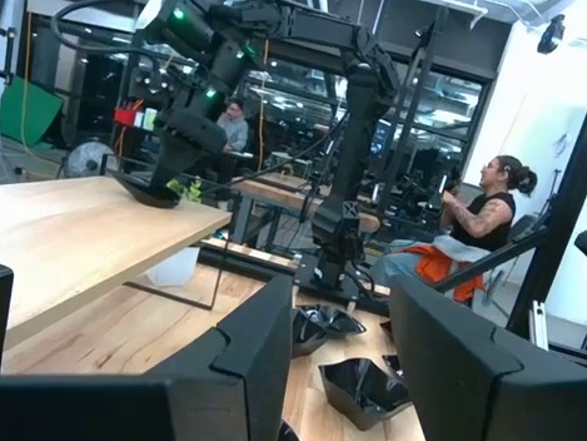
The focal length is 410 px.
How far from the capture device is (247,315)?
0.08 m

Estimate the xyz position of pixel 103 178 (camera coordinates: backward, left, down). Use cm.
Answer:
(-56.5, 26.1, -5.7)

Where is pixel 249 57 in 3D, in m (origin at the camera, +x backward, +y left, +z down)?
(-0.530, 0.056, -0.212)

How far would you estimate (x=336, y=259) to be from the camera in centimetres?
75.9

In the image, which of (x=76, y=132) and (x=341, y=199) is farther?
(x=76, y=132)

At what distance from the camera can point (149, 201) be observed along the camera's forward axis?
0.48 metres

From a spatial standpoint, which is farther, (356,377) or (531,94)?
(531,94)

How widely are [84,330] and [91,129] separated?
5040 mm

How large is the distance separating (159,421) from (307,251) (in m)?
0.75

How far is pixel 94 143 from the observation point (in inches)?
181.37

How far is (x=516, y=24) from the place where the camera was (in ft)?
12.90

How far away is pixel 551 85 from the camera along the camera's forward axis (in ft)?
12.80

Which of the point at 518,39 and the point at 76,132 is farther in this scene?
the point at 76,132

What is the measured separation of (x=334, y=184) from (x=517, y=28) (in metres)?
4.28

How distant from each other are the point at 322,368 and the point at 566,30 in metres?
4.69

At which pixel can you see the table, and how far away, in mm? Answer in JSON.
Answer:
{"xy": [91, 234], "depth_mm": 346}

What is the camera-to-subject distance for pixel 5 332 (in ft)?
0.63

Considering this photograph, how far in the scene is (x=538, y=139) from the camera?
3982 millimetres
